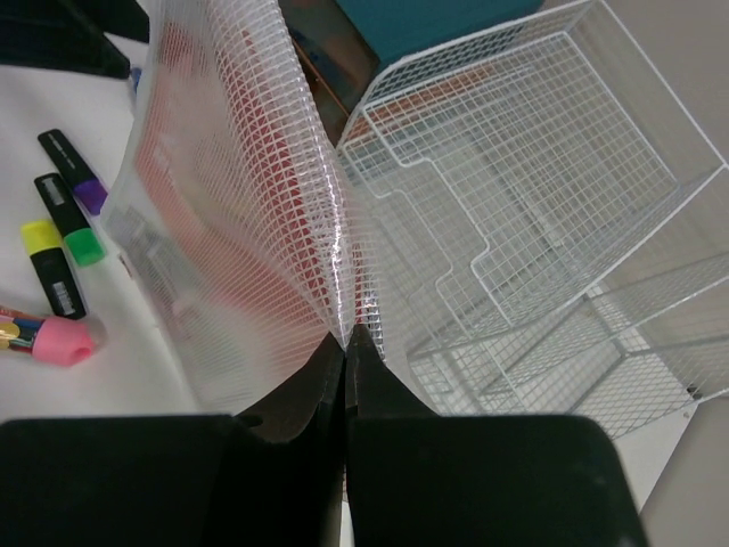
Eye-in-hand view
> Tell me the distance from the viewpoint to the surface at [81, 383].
42.0 cm.
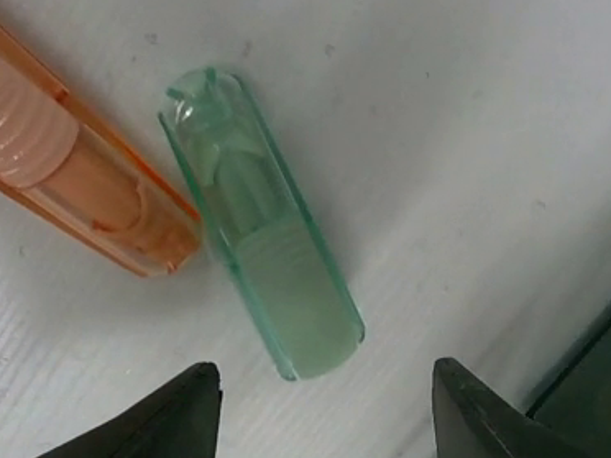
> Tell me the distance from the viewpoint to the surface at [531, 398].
23.0 cm.
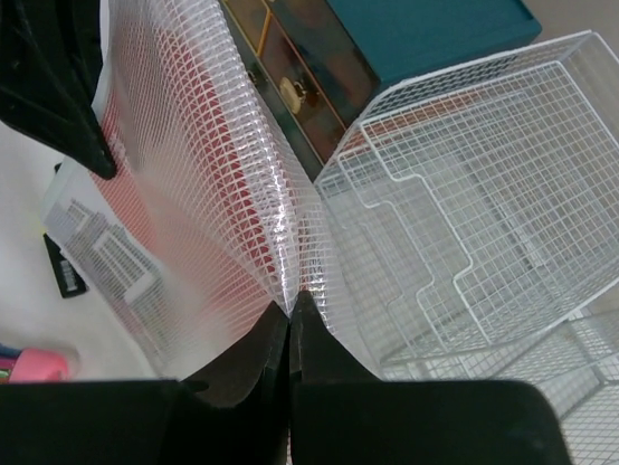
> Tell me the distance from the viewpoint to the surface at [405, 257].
59.2 cm.
